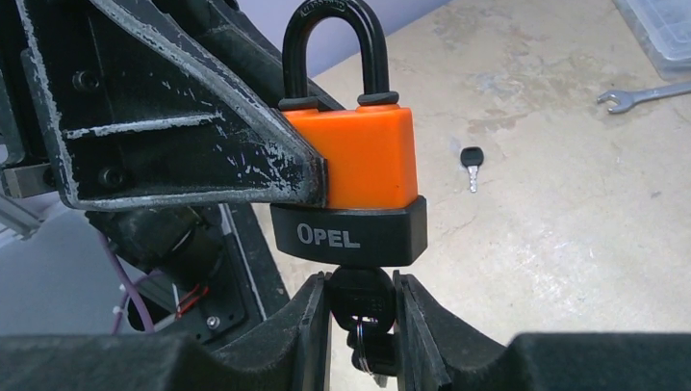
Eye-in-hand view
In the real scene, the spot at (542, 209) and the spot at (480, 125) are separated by 0.144 m, point to point.
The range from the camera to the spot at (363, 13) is 0.105 m.
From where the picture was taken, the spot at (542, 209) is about 0.421 m away.
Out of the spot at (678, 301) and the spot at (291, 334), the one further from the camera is the spot at (678, 301).
